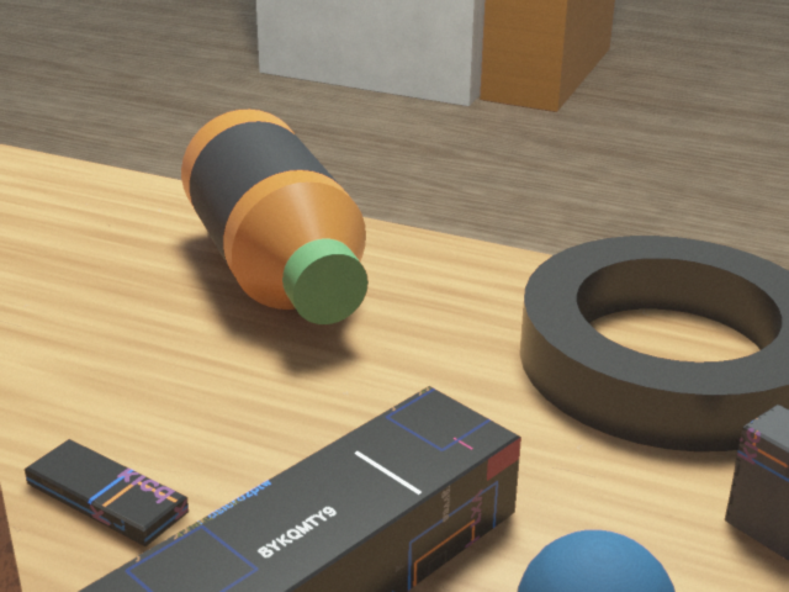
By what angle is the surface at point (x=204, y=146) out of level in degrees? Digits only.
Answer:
46
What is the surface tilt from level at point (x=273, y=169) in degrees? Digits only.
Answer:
10
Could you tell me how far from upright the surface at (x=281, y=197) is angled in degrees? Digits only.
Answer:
53
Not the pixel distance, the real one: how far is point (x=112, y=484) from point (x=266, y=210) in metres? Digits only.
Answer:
0.127
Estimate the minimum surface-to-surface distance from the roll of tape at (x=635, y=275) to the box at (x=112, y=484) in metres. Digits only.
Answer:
0.137
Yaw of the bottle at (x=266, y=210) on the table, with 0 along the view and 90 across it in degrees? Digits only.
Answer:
23
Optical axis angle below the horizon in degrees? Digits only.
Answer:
30
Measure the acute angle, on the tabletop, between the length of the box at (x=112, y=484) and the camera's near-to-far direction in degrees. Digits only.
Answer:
57
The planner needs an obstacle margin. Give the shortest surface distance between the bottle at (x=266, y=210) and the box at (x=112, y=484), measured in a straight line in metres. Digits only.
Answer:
0.091
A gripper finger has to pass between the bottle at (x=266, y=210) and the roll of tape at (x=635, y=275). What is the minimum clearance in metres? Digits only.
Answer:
0.059
